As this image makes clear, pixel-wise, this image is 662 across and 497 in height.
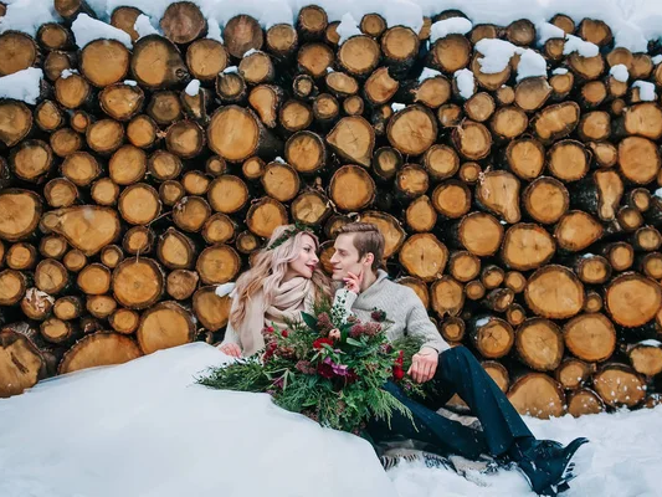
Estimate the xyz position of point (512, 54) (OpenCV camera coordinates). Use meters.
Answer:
(1.07, -1.15, 2.91)

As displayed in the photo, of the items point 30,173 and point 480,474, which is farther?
point 30,173

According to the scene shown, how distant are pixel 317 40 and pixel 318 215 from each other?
3.47ft

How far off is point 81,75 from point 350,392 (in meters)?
2.39

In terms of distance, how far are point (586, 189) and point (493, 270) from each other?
754 mm

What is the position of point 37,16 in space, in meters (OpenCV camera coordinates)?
(-1.69, -1.33, 2.90)

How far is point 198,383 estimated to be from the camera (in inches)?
85.5

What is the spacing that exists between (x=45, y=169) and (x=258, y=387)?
6.17 feet

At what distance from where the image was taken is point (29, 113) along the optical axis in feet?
9.43

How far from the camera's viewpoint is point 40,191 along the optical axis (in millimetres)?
3057

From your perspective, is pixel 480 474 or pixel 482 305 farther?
pixel 482 305

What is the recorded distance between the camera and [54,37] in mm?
2914

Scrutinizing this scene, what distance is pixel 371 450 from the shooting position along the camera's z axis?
1884mm

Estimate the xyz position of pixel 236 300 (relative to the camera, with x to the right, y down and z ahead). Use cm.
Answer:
(-53, 29, 280)

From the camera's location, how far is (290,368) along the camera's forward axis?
207 cm

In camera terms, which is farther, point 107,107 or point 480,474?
point 107,107

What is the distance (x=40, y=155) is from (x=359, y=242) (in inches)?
75.1

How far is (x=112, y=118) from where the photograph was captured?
2.93 meters

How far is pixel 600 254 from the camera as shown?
3.03 m

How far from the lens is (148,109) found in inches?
116

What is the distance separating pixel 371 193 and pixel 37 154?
1.95 metres
